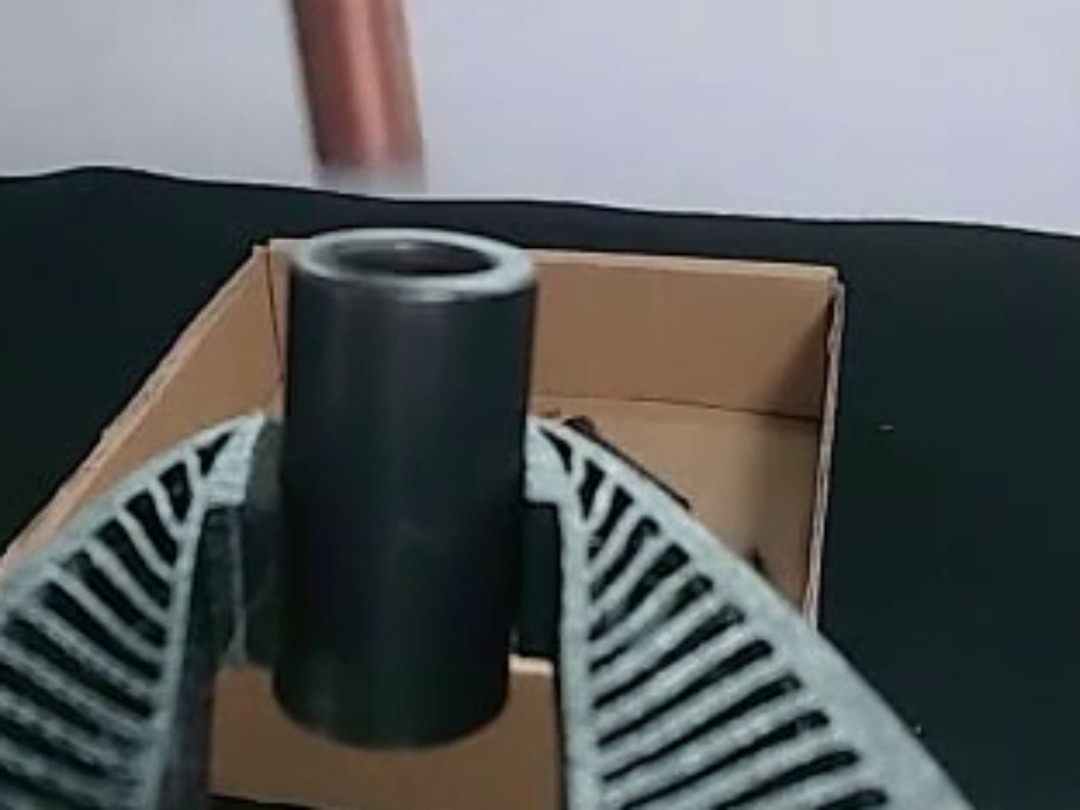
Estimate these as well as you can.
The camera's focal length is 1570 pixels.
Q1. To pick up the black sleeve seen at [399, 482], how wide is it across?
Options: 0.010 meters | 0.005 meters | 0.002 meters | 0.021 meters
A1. 0.021 meters

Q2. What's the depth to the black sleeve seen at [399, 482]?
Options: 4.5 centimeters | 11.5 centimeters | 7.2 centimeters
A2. 11.5 centimeters

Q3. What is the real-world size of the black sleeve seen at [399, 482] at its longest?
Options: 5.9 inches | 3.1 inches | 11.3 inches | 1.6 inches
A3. 1.6 inches

